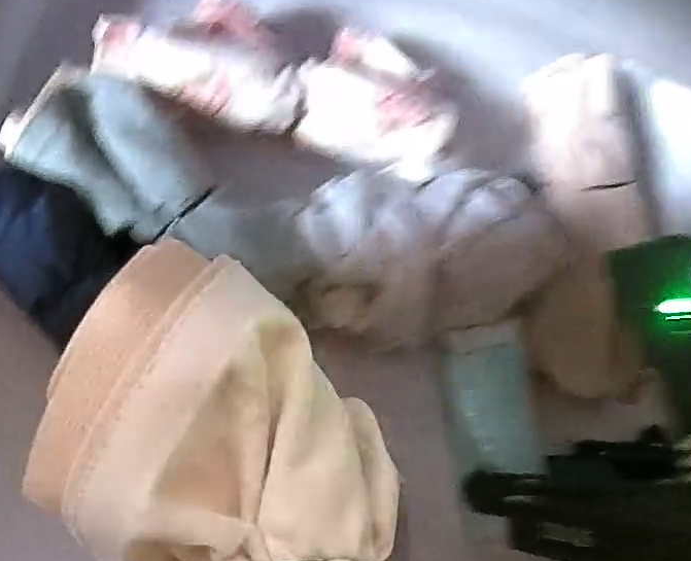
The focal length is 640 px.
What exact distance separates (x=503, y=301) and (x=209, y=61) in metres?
0.185

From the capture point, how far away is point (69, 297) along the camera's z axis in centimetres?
23.1

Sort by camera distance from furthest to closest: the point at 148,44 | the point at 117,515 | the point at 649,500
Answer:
the point at 148,44
the point at 649,500
the point at 117,515

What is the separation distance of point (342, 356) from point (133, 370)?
21.7 cm

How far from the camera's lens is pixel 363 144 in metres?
0.323

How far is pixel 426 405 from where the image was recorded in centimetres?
32.2

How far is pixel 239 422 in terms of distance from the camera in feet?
0.322

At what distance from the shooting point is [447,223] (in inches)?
11.42

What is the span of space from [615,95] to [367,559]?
1.133 feet

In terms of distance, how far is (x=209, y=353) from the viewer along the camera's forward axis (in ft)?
0.320

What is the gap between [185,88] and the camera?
0.284 metres

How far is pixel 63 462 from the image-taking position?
94mm

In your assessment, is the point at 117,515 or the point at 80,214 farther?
the point at 80,214

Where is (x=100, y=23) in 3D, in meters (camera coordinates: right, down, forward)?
(-0.122, -0.143, 0.297)

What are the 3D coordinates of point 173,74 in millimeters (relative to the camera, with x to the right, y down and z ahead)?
(-77, -101, 281)

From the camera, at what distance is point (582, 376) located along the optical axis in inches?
13.34

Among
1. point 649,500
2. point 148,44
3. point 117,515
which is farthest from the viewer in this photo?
point 148,44

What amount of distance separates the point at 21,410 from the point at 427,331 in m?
0.198

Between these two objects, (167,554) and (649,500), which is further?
(649,500)

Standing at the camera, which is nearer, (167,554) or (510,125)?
(167,554)

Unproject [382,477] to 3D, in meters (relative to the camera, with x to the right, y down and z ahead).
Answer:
(0.007, 0.035, 0.110)

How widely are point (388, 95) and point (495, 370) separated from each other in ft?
0.500

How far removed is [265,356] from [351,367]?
21.1 cm
